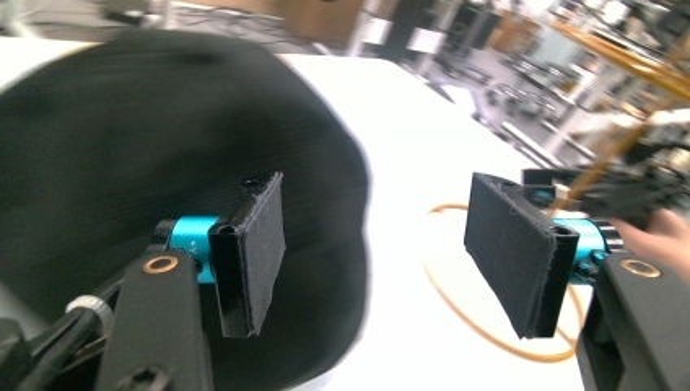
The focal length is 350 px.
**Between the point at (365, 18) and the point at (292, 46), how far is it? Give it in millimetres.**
528mm.

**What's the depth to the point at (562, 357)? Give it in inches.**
10.2in.

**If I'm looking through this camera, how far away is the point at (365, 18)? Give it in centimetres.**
209.0cm.

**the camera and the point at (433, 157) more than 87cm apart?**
Nope.

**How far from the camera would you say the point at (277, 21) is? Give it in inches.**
101.4in.

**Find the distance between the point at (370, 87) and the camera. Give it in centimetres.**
55.9cm.

